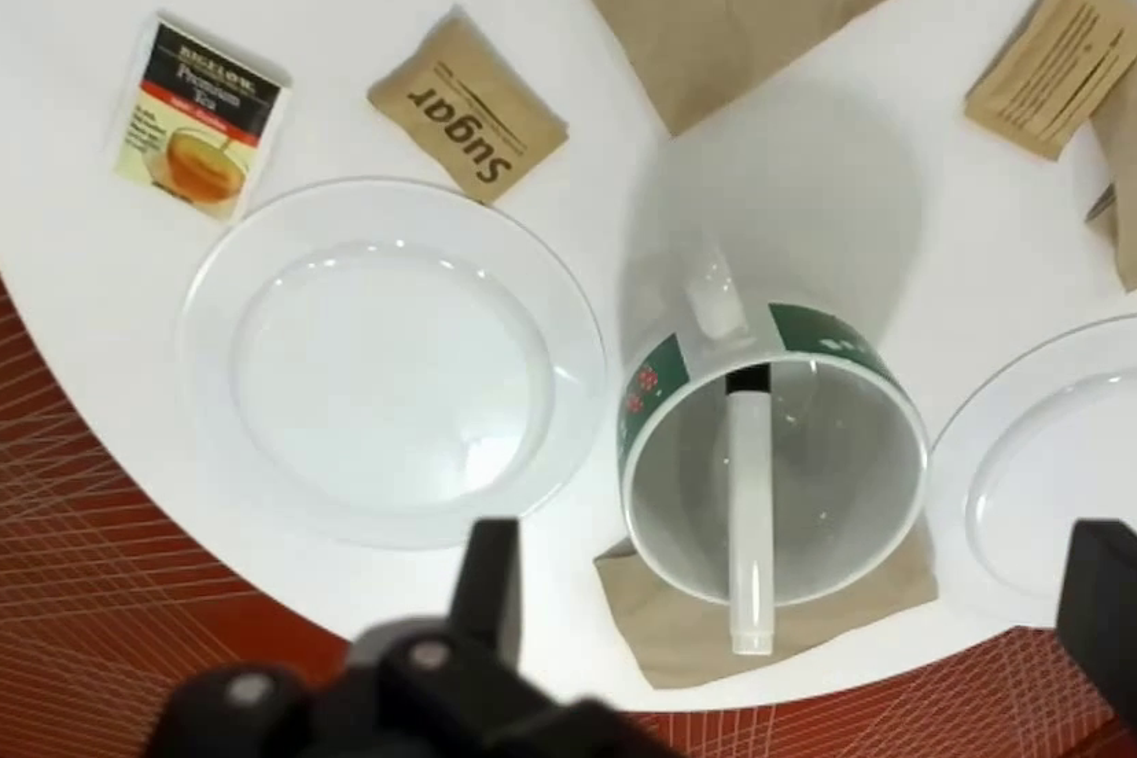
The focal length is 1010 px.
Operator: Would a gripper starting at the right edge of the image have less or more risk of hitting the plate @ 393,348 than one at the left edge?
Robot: less
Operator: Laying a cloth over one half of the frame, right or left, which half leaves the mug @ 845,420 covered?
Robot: right
